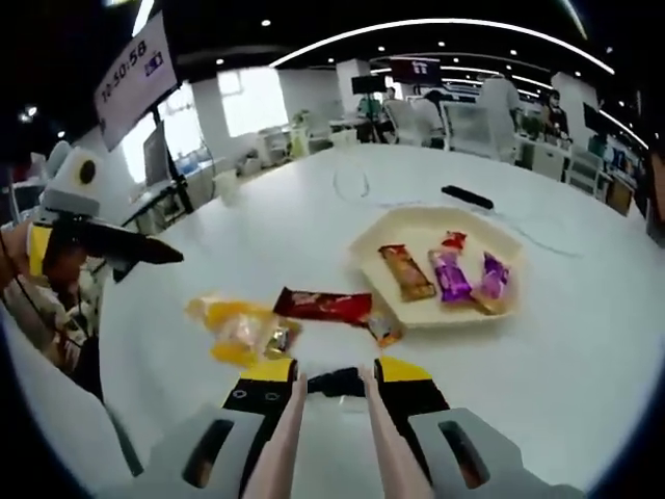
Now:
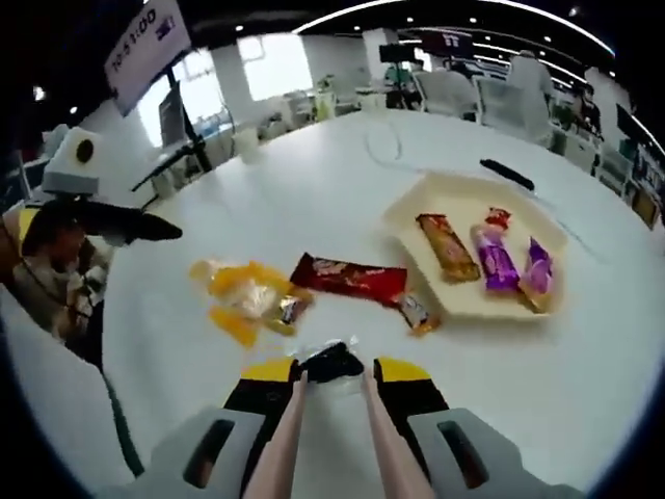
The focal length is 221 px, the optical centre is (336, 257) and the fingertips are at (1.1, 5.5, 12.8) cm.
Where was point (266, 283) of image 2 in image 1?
[253, 315]
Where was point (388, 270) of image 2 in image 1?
[354, 296]
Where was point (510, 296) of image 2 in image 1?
[465, 305]
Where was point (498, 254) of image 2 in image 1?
[450, 272]
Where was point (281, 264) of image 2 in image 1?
[264, 299]
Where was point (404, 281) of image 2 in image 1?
[369, 303]
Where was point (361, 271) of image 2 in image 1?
[332, 299]
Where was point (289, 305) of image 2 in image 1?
[282, 334]
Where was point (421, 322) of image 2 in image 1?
[384, 336]
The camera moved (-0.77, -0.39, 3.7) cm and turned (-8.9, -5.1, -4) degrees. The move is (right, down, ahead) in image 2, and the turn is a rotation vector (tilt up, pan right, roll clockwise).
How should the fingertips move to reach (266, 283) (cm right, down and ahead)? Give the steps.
In image 1: (253, 315)
Lens distortion: too large to triangulate
Depth ≈ 18.7 cm
Right of the camera ≈ -6.2 cm
Down from the camera ≈ 2.3 cm
Offset = (right, down, depth) - fingertips = (-6.2, 2.3, 18.7) - (1.1, 5.5, 12.8) = (-7.3, -3.2, 5.9) cm
Between the fingers? no
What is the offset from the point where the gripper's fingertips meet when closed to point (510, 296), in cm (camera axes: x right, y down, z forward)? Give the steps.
In image 1: (465, 305)
Lens distortion: too large to triangulate
Depth ≈ 14.1 cm
Right of the camera ≈ 14.7 cm
Down from the camera ≈ 3.3 cm
Offset = (right, down, depth) - fingertips = (14.7, 3.3, 14.1) - (1.1, 5.5, 12.8) = (13.6, -2.2, 1.3) cm
Between the fingers? no
